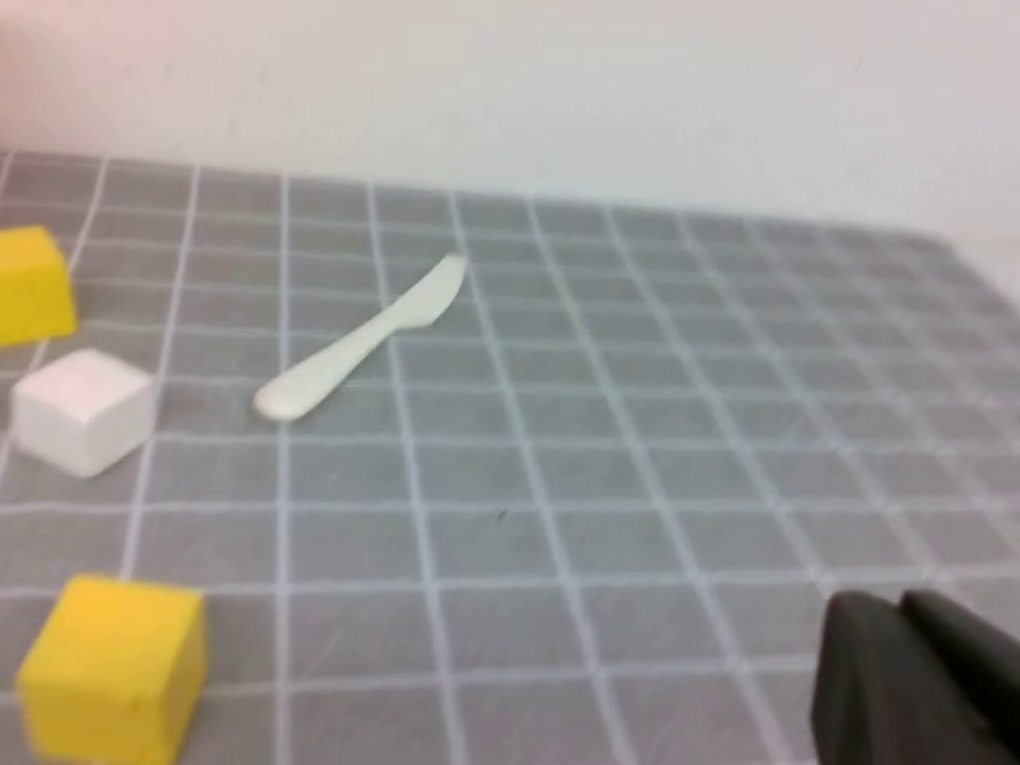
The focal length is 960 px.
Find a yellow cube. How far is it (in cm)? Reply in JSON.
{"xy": [37, 302], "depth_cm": 38.2}
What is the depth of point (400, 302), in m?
0.46
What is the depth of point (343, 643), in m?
0.29
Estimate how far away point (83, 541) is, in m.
0.31
